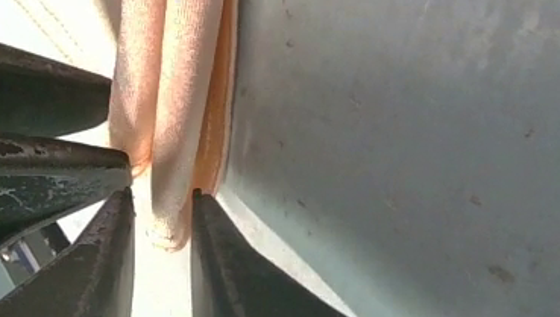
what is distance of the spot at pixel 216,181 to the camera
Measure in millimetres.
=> 154
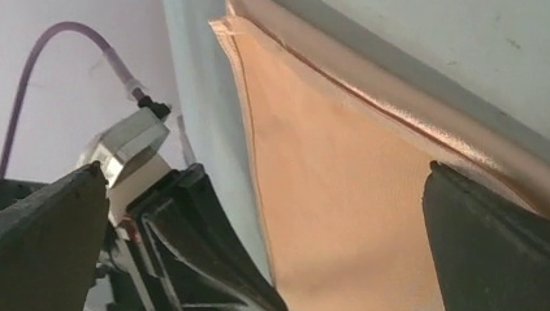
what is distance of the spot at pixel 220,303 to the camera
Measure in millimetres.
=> 386
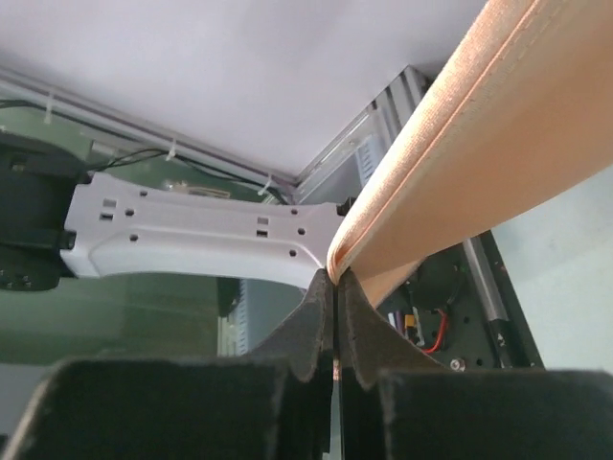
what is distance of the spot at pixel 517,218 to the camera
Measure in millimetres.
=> 368
